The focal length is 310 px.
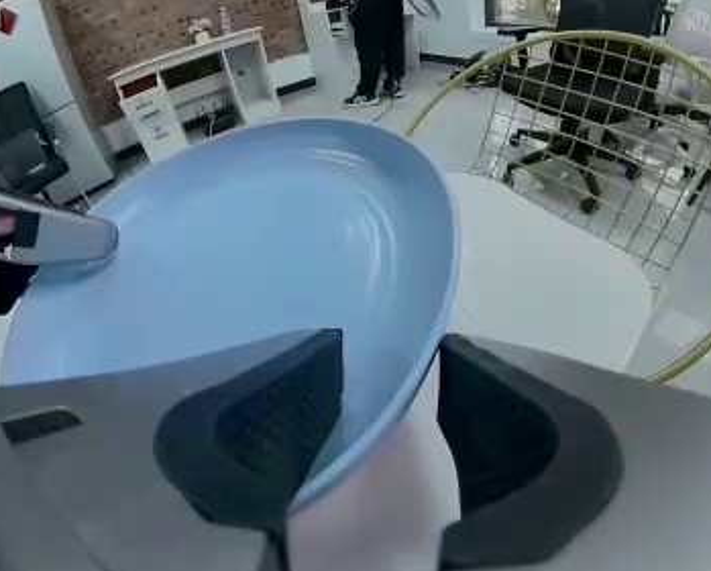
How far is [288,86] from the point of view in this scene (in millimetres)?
2611

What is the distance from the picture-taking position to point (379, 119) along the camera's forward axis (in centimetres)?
183.3

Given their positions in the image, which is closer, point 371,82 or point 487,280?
point 487,280

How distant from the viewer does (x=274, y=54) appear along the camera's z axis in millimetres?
2339

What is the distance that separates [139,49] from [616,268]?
316.1 cm

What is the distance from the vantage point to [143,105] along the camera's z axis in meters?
1.672

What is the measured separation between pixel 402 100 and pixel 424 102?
0.187 metres

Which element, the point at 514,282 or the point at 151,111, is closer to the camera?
the point at 514,282

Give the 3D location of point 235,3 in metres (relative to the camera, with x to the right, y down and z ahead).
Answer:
(-1.143, -2.329, 1.871)

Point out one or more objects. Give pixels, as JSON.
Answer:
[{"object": "plate", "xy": [241, 245]}]

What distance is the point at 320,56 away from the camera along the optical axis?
7.452 ft

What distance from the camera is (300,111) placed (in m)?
2.199

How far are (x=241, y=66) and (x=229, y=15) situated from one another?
0.490 m

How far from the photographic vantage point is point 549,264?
1.233 feet

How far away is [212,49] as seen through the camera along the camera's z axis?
1736 mm

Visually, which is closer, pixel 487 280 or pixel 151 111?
pixel 487 280

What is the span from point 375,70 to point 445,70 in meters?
1.095

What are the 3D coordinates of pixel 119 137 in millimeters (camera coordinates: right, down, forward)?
(-2103, -1117, 2154)
